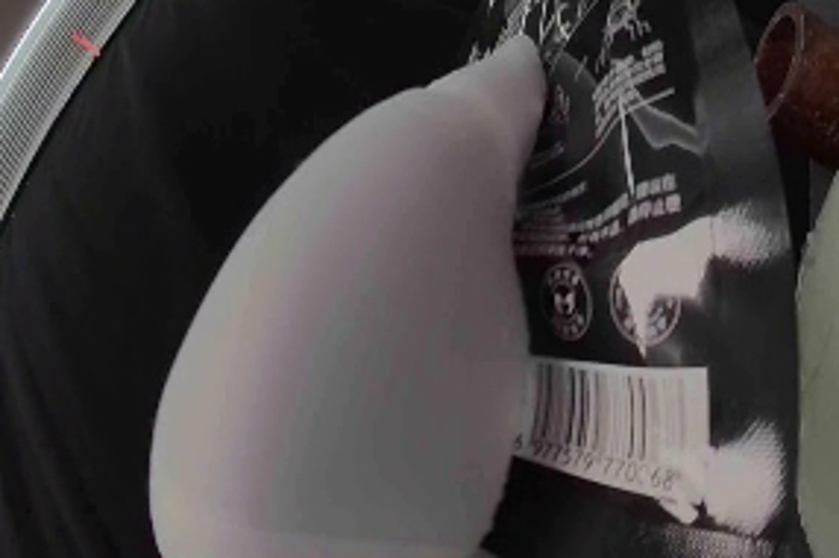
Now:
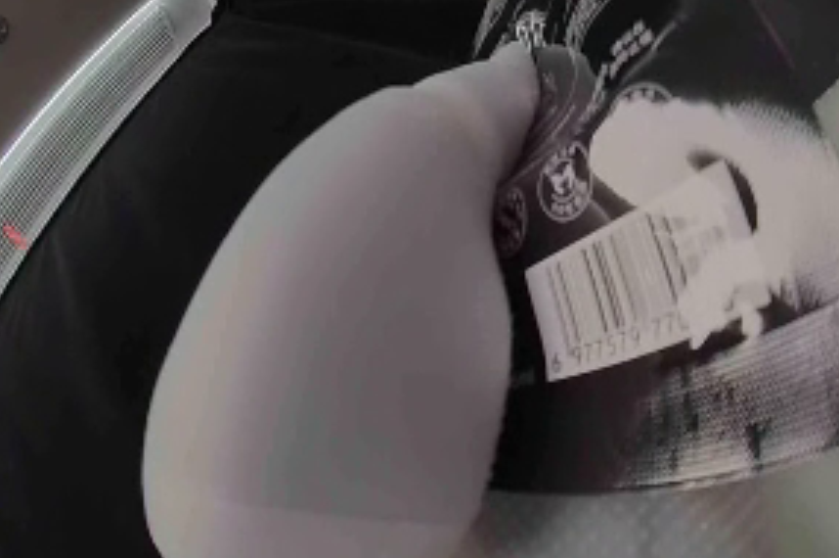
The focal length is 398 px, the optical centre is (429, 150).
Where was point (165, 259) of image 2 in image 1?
[231, 63]
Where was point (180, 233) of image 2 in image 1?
[246, 38]
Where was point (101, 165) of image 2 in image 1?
out of view
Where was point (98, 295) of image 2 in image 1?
[163, 96]
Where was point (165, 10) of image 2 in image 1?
out of view
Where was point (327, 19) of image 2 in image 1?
out of view
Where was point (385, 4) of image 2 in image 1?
out of view
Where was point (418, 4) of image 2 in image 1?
out of view
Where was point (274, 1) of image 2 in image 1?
out of view
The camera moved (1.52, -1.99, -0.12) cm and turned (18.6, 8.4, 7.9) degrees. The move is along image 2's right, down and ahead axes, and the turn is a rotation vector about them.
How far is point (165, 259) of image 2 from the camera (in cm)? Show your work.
In image 1: (231, 63)
Lens distortion: too large to triangulate
Depth by eye ≈ 76.2 cm
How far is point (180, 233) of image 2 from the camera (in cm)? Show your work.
In image 1: (246, 38)
Lens distortion: too large to triangulate
Depth by eye ≈ 80.3 cm
